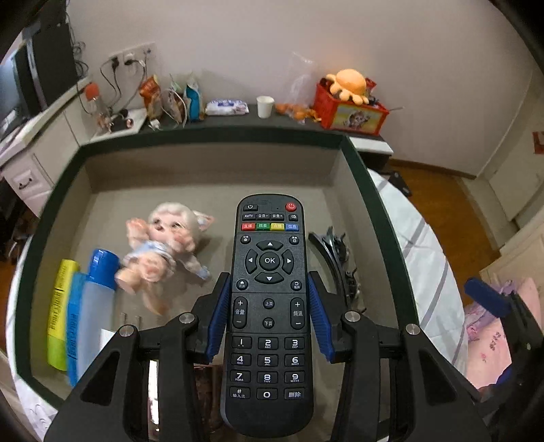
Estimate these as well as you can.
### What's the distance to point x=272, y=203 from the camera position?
13.6 cm from the camera.

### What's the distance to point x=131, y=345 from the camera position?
5.4 cm from the camera.

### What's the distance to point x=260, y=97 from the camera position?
81.8 cm from the camera.

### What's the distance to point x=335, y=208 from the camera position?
19.3 cm from the camera.

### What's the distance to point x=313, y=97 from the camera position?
90.7 cm from the camera.

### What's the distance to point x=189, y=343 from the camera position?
6.3 cm from the camera.

